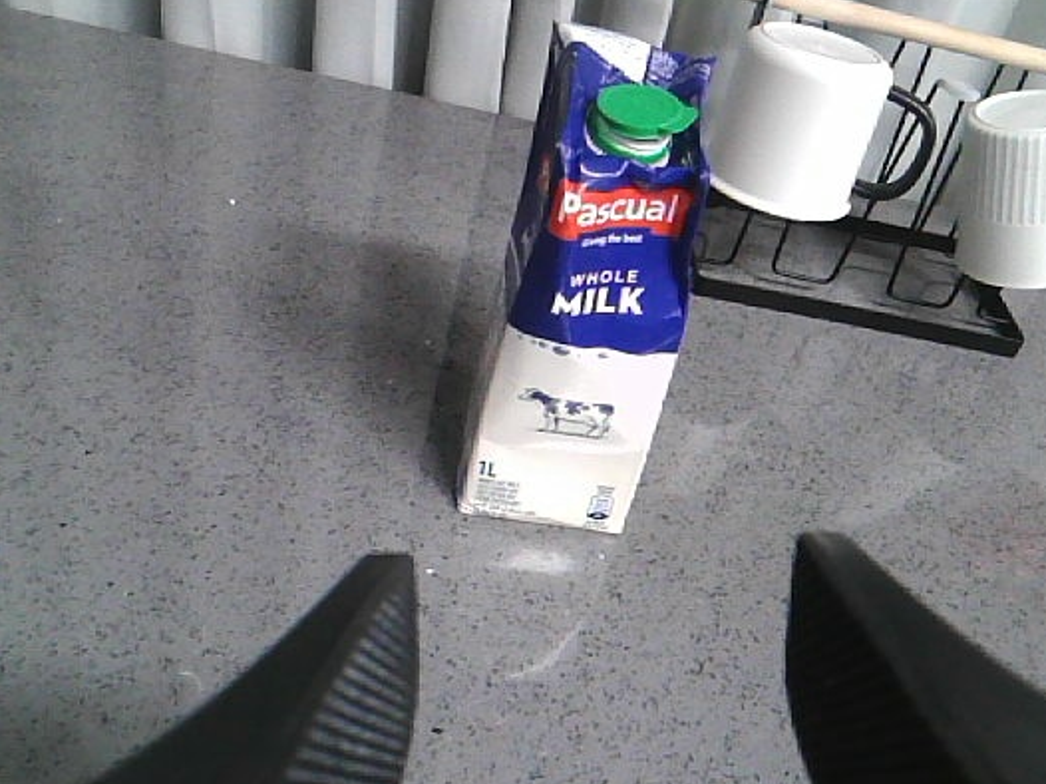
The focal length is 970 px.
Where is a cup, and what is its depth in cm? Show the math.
Pixel: (796, 118)
Edges: (789, 218), (858, 42)
Apparent size = √((858 − 789)² + (218 − 42)²) = 189 px
Real size ≈ 10.7 cm
Distance from the camera = focal length × real size ÷ apparent size = 970 × 10.7 ÷ 189 = 54.9 cm
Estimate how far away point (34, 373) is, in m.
0.430
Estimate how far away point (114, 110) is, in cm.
61.0
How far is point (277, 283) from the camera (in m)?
0.520
